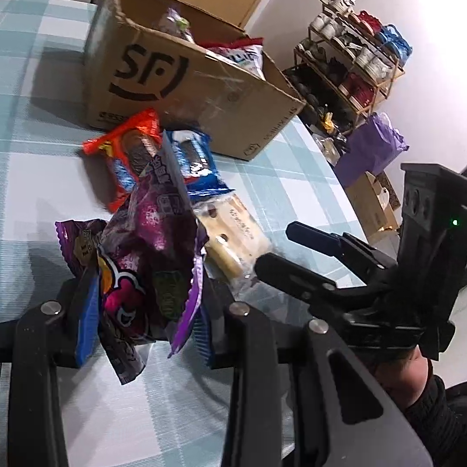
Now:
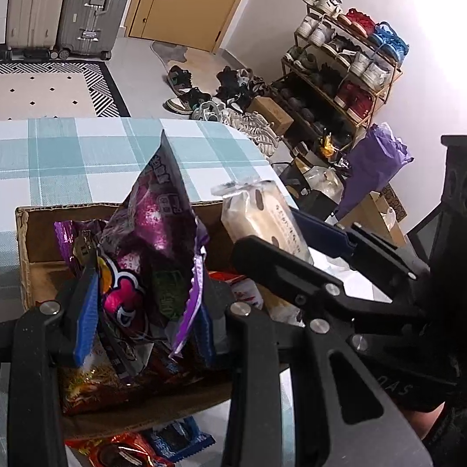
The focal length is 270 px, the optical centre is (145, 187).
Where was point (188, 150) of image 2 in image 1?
hidden
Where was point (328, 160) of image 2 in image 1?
[327, 133]
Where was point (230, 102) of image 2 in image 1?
hidden
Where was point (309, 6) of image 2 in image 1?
[324, 5]
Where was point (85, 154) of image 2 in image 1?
hidden
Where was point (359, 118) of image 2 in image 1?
[360, 106]
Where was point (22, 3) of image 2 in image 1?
out of view
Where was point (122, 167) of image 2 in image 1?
hidden
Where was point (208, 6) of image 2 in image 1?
out of view
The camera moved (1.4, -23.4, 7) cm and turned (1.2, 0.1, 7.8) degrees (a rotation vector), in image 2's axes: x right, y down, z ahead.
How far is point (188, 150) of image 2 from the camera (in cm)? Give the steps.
In image 1: hidden, so can't triangulate
Estimated depth: about 43.2 cm
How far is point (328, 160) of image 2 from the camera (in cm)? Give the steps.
In image 1: (327, 133)
Lens distortion: too large to triangulate
Estimated depth: about 99.2 cm
